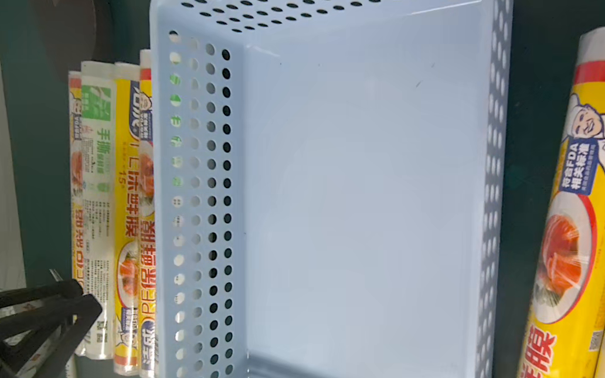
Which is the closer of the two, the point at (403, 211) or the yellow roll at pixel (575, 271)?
the yellow roll at pixel (575, 271)
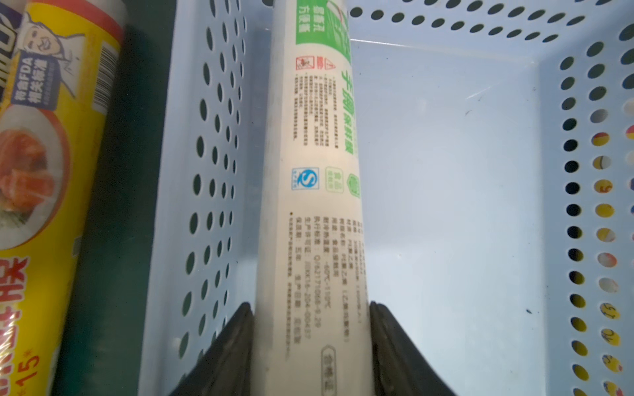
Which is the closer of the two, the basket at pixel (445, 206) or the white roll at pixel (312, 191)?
the white roll
